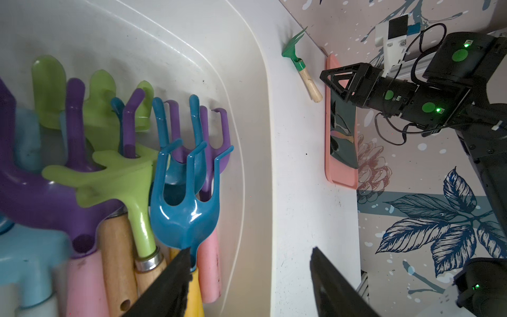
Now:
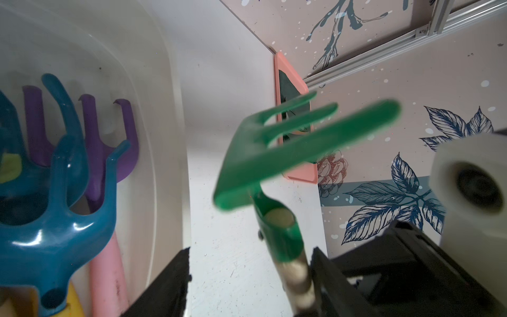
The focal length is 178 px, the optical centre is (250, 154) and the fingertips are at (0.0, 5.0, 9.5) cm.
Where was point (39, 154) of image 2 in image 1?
[178, 153]
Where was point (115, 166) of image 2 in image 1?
[218, 164]
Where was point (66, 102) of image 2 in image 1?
[196, 114]
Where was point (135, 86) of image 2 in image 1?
[229, 97]
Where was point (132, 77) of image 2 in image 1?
[227, 89]
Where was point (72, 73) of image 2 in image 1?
[188, 86]
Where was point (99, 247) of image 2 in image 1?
[211, 229]
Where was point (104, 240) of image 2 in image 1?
[214, 224]
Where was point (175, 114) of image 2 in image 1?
[269, 126]
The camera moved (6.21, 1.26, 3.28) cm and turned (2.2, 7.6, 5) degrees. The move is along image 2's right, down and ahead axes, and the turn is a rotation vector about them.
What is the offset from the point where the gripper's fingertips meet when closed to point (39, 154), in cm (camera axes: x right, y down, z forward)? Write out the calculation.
In image 1: (178, 153)
Lens distortion: small
Corrected for the turn = (178, 153) rotated by (-2.2, -7.6, -5) degrees = (149, 168)
Parallax in x = 149 − 39 = 110 px
Pixels from centre = 149 − 250 = -101 px
Depth = (focal length × move right − pixels from centre × move ahead) / parallax = (178 × 6.21 − (-101) × 3.28) / 110 = (1105.38 − (-331.28)) / 110 = 1436.66 / 110 = 13.1 cm
Right of the camera = (x − centre x) × depth / focal length = (39 − 250) × 13.1 / 178 = -15.5 cm
Down from the camera = (y − centre y) × depth / focal length = (154 − 154) × 13.1 / 178 = 0.0 cm
Offset = (right, down, depth) − fingertips = (-15.5, 0.0, 13.1) − (0.0, 5.0, 9.5) = (-15.5, -5.0, 3.6) cm
Would the fingertips close on that exact spot? no
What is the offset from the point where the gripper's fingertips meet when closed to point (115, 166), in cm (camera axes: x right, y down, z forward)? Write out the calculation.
In image 1: (218, 164)
Lens distortion: small
Corrected for the turn = (218, 164) rotated by (-2.2, -7.6, -5) degrees = (194, 175)
Parallax in x = 194 − 115 = 79 px
Pixels from centre = 194 − 250 = -56 px
Depth = (focal length × move right − pixels from centre × move ahead) / parallax = (178 × 6.21 − (-56) × 3.28) / 79 = (1105.38 − (-183.68)) / 79 = 1289.06 / 79 = 16.3 cm
Right of the camera = (x − centre x) × depth / focal length = (115 − 250) × 16.3 / 178 = -12.4 cm
Down from the camera = (y − centre y) × depth / focal length = (166 − 154) × 16.3 / 178 = 1.1 cm
Offset = (right, down, depth) − fingertips = (-12.4, 1.1, 16.3) − (0.0, 5.0, 9.5) = (-12.4, -3.9, 6.8) cm
Would the fingertips close on that exact spot? no
